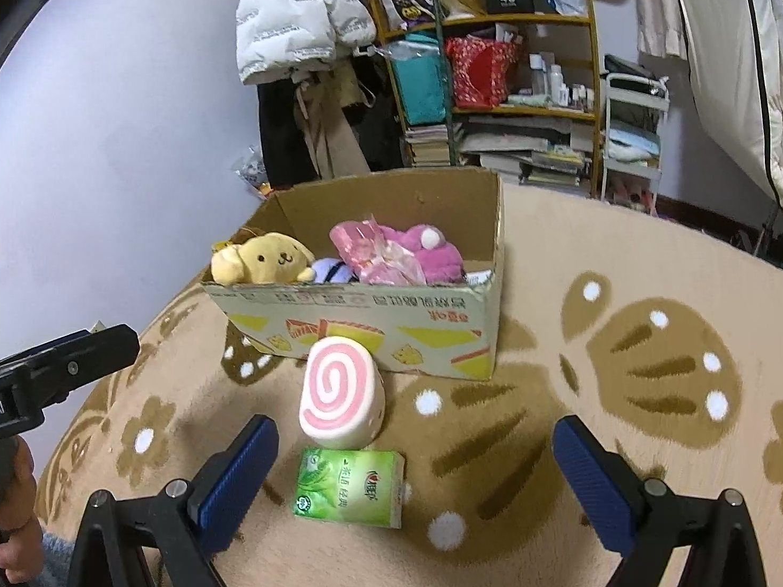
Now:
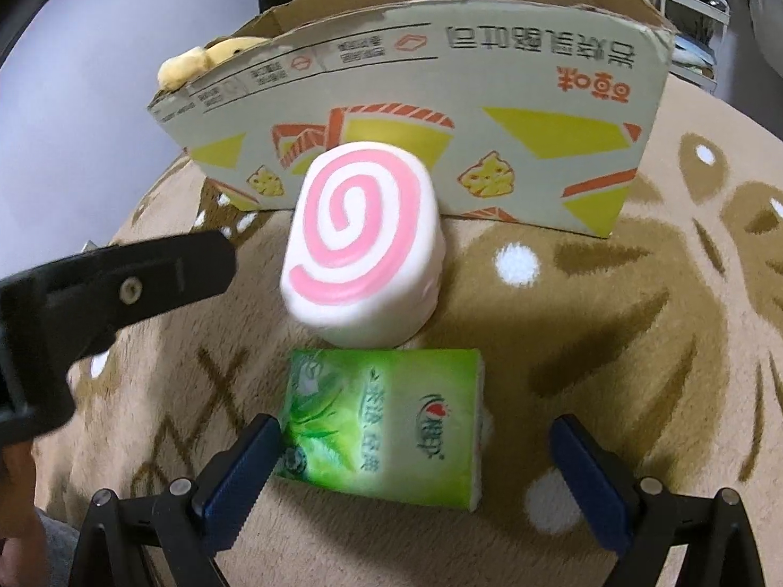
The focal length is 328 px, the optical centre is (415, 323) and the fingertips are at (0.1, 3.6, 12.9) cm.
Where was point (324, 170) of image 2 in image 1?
[318, 355]
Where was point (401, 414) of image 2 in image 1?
[358, 480]
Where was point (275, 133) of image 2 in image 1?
[288, 322]
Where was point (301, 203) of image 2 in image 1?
[307, 373]
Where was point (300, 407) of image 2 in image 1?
[308, 477]
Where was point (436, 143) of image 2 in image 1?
[376, 340]
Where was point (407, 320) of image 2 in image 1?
[362, 437]
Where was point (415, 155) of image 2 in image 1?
[365, 347]
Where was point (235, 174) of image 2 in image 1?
[260, 334]
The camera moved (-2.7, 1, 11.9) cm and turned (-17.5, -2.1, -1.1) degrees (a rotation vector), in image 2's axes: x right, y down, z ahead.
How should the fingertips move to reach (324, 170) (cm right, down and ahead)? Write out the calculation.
Match in image 1: (318, 355)
Lens distortion: too large to triangulate
Depth by eye: about 11.6 cm
Right of the camera: about -3.6 cm
Down from the camera: about -6.1 cm
Offset = (right, down, depth) - fingertips = (-3.6, -6.1, 11.6) - (0.1, 3.6, 12.9) = (-3.7, -9.7, -1.3) cm
Between the fingers? no
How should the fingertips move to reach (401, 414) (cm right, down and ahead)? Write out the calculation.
Match in image 1: (358, 480)
Lens distortion: too large to triangulate
Depth by eye: about 10.1 cm
Right of the camera = (x - centre x) * depth / focal length = (401 - 415) * 10.1 / 328 = -0.4 cm
Down from the camera = (y - centre y) * depth / focal length = (414 - 323) * 10.1 / 328 = 2.8 cm
Offset = (right, down, depth) - fingertips = (-0.4, 2.8, 10.1) - (0.1, 3.6, 12.9) = (-0.5, -0.8, -2.8) cm
Between the fingers? maybe
